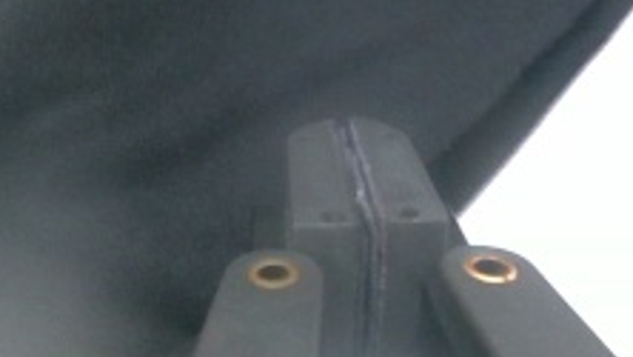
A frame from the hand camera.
As the crow flies, the black cloth located at x=155, y=49 to the surface at x=109, y=104 is 0.019 metres.
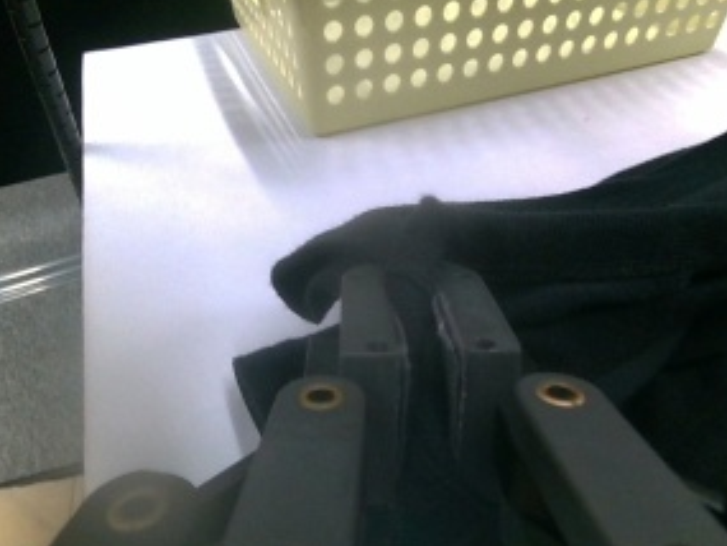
As the crow flies, the black cloth located at x=710, y=302 to the surface at x=220, y=19 is 1.172 metres.
